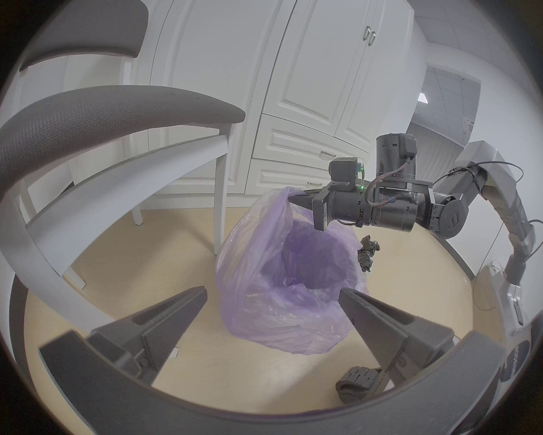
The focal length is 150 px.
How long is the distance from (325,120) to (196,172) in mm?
613

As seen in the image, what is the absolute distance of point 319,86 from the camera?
1.522ft

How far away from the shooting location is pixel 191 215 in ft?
1.981

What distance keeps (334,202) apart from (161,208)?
0.696 meters

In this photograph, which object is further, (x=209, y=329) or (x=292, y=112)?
(x=292, y=112)

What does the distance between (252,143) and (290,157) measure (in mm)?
191

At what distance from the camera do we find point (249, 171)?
62.2cm

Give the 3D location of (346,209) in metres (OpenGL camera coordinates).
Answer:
(0.115, 0.012, -0.207)

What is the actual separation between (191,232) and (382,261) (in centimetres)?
96.3

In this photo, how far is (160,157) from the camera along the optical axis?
4.73 inches

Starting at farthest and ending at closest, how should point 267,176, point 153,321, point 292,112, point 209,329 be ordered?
point 267,176 > point 292,112 > point 209,329 > point 153,321

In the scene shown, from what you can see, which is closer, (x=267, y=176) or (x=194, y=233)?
(x=194, y=233)

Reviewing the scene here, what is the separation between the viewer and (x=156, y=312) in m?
0.052

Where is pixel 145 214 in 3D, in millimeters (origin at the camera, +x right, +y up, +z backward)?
(-552, 16, -522)

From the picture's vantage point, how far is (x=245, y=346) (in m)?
0.286

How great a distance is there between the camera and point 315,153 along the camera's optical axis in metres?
0.673

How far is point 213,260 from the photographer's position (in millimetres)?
462

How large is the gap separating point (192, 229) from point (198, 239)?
6.0cm

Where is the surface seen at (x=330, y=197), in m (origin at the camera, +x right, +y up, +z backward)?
(0.090, 0.031, -0.214)

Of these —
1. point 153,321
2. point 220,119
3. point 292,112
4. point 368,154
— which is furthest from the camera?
point 368,154

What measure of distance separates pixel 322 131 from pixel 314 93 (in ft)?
0.588

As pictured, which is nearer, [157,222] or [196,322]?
[196,322]

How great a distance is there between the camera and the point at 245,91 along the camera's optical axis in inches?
15.92
